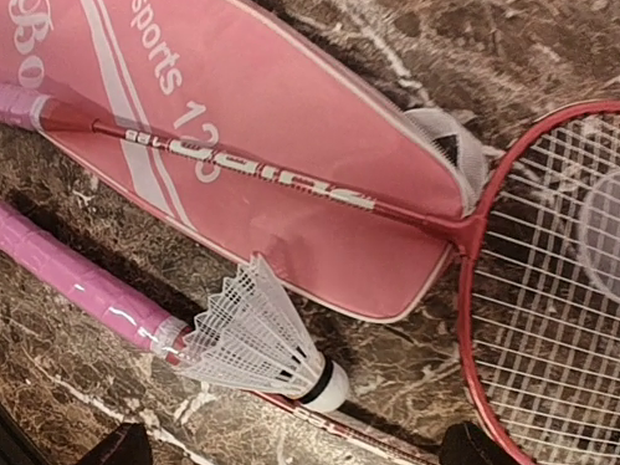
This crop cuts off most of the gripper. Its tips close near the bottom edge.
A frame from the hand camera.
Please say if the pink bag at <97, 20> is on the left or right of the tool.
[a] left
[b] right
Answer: [a]
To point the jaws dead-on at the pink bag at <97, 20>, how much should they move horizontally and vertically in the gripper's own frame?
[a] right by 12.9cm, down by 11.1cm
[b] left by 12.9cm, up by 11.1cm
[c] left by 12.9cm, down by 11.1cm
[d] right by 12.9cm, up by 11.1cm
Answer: [b]
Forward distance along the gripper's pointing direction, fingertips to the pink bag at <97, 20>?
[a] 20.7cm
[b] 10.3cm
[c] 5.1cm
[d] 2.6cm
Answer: [a]
